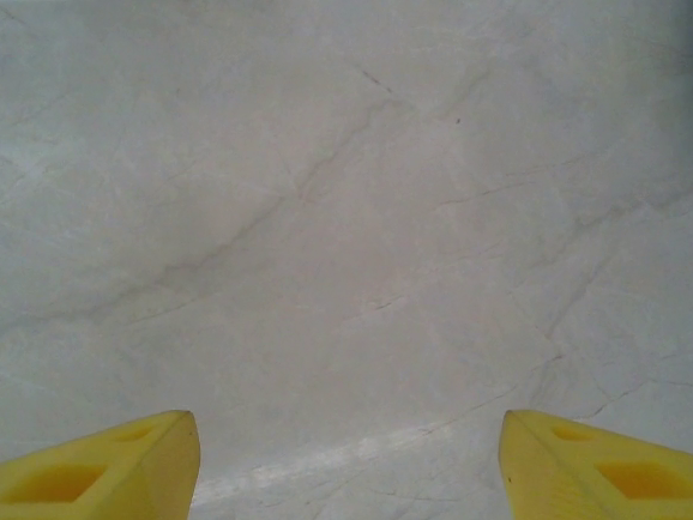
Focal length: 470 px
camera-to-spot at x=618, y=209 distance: 293 millimeters.
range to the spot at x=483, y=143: 256 millimeters.
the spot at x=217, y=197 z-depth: 214 millimeters.
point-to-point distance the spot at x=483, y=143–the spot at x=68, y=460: 239 millimeters.
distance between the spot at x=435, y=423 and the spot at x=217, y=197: 171 millimeters.
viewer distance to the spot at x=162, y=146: 204 millimeters.
